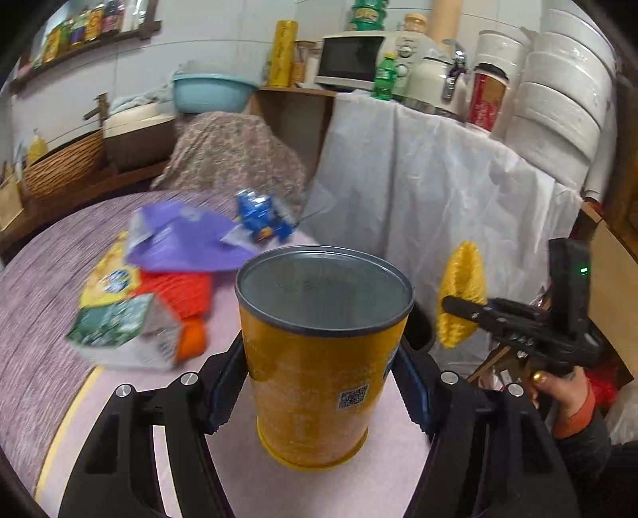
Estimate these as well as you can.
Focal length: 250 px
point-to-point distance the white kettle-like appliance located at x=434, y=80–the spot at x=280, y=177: 65.0 cm.
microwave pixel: x=351, y=61
